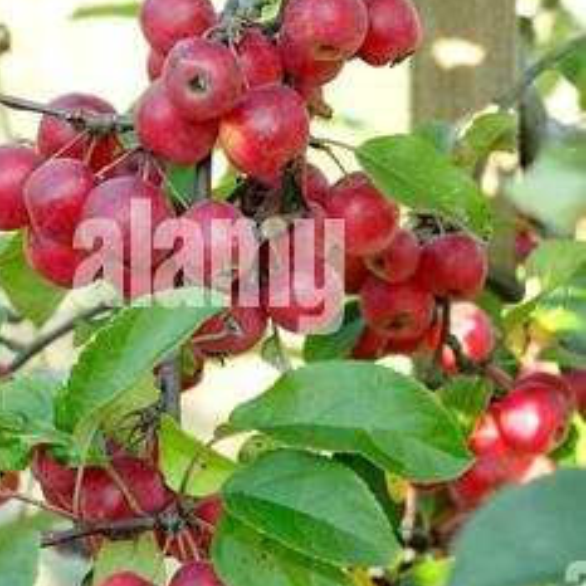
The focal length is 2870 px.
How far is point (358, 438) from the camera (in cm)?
76.1
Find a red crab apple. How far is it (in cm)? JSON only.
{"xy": [265, 132], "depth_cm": 79.1}
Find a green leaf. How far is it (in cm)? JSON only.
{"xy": [360, 418], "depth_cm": 76.2}
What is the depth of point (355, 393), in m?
0.764
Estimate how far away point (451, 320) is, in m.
1.014
